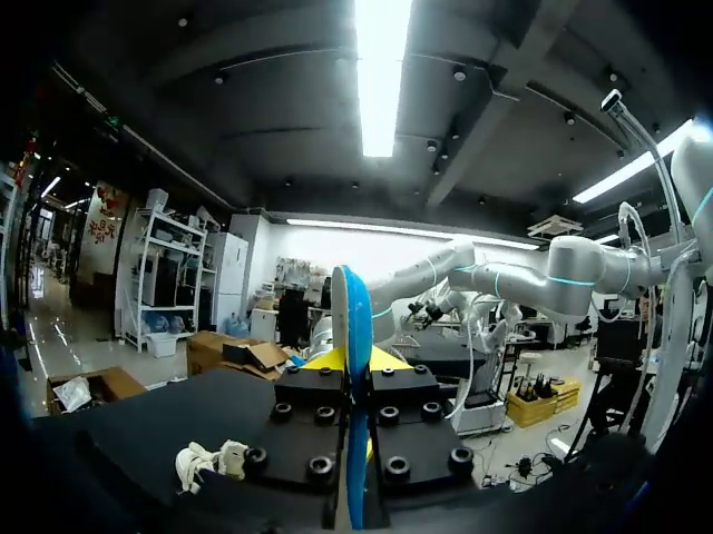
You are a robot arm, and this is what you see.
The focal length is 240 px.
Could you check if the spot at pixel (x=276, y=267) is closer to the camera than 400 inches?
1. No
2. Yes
2.

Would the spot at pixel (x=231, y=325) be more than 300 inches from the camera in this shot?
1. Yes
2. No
2.

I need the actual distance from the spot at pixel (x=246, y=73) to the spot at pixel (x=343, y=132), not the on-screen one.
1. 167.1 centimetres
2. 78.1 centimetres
1.

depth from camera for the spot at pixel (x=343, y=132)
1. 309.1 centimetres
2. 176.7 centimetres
1.

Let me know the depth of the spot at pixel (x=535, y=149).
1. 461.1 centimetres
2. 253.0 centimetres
2.

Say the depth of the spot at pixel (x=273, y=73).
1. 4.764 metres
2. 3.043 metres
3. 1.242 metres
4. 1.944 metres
4.

